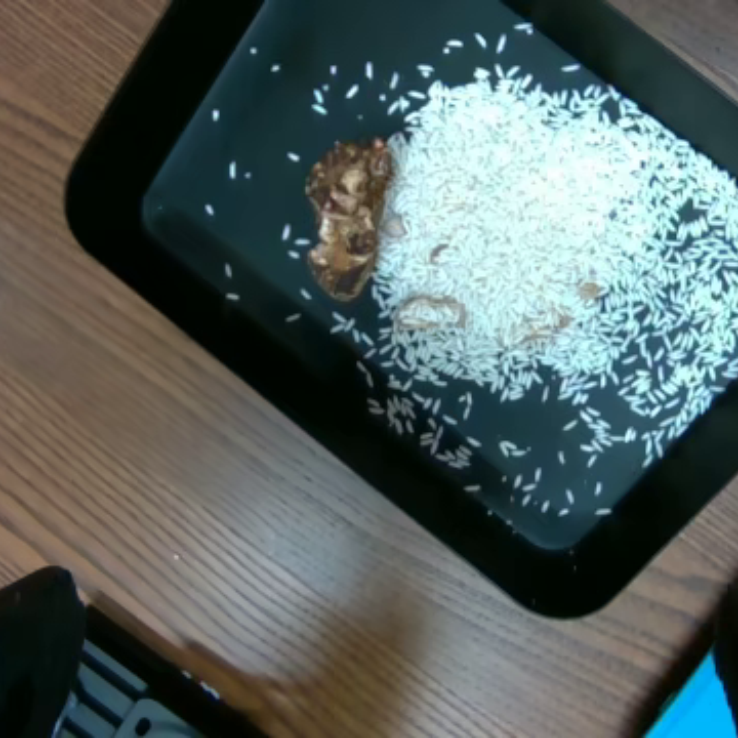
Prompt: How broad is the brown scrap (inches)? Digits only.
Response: 1.0

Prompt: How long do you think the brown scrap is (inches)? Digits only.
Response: 2.3

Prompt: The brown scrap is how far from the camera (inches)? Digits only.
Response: 10.2

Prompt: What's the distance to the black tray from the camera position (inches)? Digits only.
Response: 11.3

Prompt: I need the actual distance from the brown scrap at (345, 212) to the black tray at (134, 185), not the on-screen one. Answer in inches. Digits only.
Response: 3.9

